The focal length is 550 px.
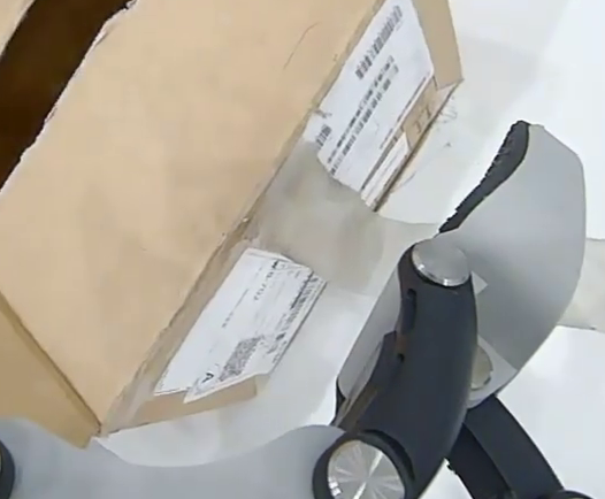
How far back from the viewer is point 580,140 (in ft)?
1.09

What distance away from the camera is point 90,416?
8.73 inches

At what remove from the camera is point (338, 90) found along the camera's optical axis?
0.737ft

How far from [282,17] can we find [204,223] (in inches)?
3.61

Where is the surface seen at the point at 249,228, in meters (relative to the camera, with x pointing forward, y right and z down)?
(0.229, -0.024, -0.006)

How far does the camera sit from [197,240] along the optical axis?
221mm

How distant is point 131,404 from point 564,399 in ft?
0.71

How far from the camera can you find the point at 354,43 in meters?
0.21

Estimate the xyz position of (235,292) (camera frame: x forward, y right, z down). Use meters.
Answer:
(0.255, -0.033, 0.021)

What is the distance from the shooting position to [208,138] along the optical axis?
22.5 centimetres

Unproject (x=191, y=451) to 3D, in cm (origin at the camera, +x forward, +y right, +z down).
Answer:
(37.8, -7.5, 12.7)

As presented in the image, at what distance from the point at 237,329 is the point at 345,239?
0.09m

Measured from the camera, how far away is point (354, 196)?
0.31 meters

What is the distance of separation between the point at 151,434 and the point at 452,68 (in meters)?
0.30

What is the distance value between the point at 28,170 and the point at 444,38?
0.731ft

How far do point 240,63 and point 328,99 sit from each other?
0.133ft

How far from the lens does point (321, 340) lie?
0.36 m

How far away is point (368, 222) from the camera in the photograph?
1.164ft
